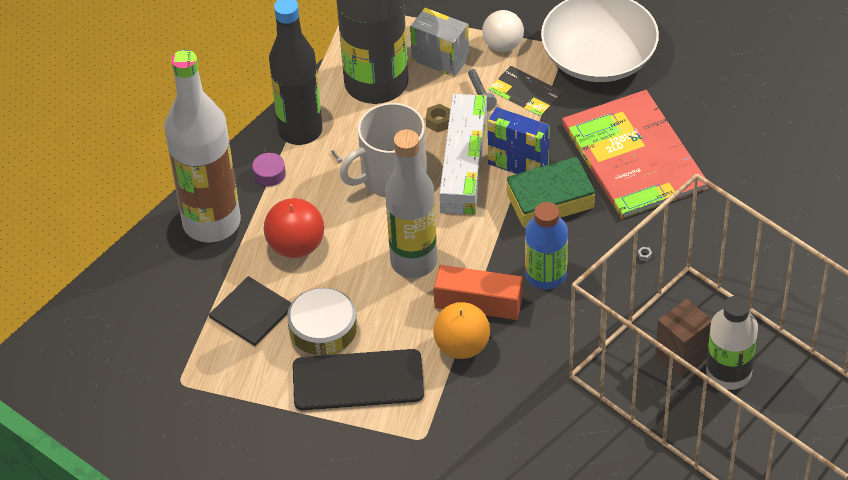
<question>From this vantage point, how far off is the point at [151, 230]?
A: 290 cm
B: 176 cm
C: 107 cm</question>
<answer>A</answer>
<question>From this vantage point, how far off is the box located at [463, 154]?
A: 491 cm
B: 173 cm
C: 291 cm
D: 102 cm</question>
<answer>C</answer>
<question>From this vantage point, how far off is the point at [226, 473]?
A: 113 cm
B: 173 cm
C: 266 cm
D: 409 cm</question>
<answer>C</answer>
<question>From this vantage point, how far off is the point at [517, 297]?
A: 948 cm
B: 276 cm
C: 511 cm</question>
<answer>B</answer>
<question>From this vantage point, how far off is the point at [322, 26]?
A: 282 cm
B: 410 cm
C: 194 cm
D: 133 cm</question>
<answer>B</answer>
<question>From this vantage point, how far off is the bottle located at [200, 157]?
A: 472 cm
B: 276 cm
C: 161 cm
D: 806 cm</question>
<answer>B</answer>
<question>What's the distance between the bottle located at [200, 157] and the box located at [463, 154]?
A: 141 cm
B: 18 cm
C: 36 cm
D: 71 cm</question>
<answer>C</answer>
